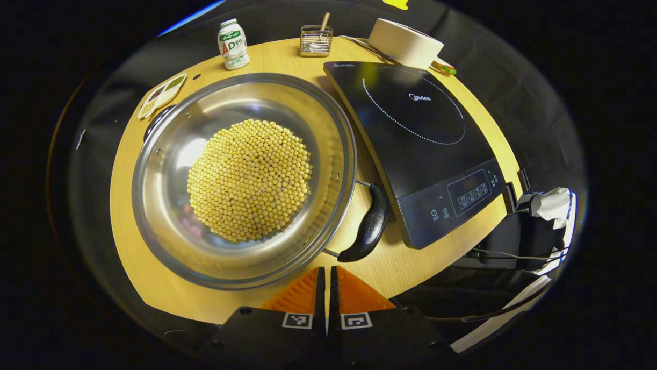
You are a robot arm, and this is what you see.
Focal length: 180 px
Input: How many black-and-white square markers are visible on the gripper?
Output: Two markers.
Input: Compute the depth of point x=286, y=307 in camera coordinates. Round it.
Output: about 7 cm
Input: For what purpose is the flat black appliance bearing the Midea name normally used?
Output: It is normally used for heating cookware in order to prepare food.
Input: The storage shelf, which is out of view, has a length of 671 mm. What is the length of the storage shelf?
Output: 671 mm.
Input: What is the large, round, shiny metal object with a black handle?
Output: It is a metal cooking pan.
